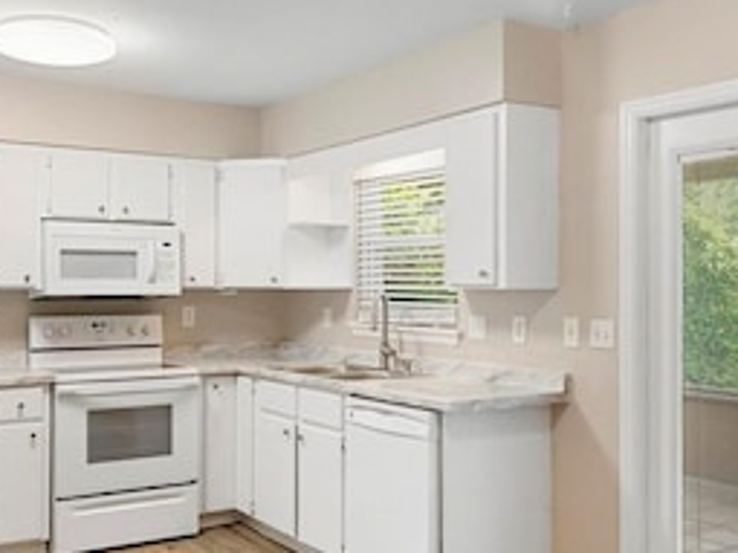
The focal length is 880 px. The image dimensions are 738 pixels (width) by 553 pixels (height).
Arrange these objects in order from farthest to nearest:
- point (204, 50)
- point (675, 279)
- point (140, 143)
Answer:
1. point (140, 143)
2. point (204, 50)
3. point (675, 279)

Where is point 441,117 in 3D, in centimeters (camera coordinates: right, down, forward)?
(32, -72, 406)

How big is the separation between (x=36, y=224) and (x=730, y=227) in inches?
134

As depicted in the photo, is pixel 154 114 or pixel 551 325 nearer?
pixel 551 325

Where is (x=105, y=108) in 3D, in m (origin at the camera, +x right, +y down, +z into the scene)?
(-1.50, -0.95, 4.97)

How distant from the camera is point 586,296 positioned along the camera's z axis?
3.71 meters

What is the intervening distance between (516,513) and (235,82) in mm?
2714

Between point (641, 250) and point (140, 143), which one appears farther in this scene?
point (140, 143)

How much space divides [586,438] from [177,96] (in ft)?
10.1

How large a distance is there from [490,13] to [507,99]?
1.16 ft

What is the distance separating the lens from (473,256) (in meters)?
3.85

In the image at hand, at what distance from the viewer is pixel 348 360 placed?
203 inches

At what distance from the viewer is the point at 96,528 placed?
4459mm

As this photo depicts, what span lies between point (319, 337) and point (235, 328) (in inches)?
22.9

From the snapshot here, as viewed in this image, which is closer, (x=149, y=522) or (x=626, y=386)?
(x=626, y=386)

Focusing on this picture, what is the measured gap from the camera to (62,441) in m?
4.38

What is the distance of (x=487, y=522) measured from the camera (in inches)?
143

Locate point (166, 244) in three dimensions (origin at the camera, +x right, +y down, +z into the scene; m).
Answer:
(-1.17, -0.18, 5.04)

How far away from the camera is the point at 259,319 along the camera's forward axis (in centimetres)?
577

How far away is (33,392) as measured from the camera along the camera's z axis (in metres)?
4.36

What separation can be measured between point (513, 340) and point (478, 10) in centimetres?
144

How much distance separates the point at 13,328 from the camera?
490 centimetres

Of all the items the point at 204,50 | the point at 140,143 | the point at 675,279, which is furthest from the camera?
the point at 140,143
